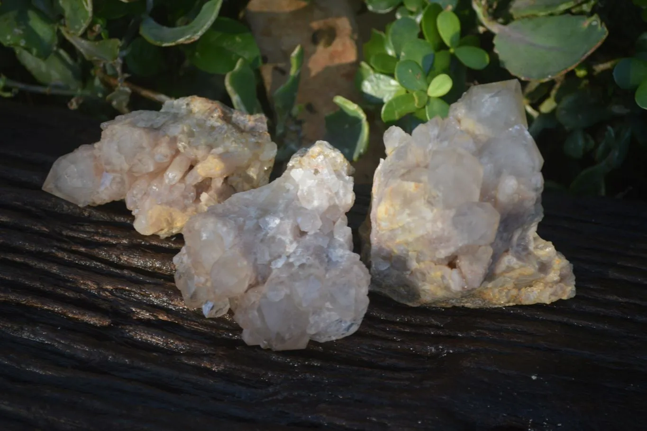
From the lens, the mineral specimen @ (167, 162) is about 35.6 centimetres away.
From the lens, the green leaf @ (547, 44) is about 39.1 centimetres away.
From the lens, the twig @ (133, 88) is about 43.9 centimetres away.
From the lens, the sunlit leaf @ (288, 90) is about 41.0 centimetres away.
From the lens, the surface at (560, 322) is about 33.7 centimetres away.
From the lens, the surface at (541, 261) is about 33.6 centimetres away.
